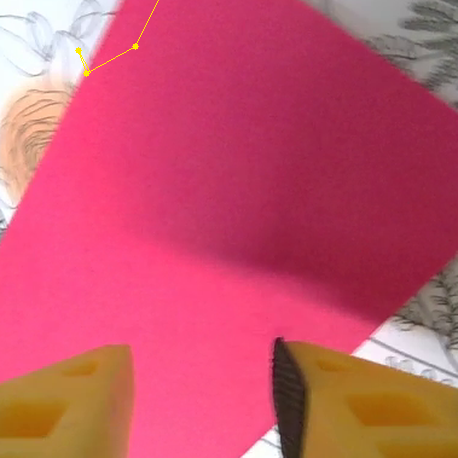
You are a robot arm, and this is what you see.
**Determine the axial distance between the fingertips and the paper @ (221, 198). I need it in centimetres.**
Approximately 3.4cm

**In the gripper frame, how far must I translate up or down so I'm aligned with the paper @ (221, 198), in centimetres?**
Up by 2.0cm

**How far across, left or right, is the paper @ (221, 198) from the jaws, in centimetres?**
Right by 0.4cm

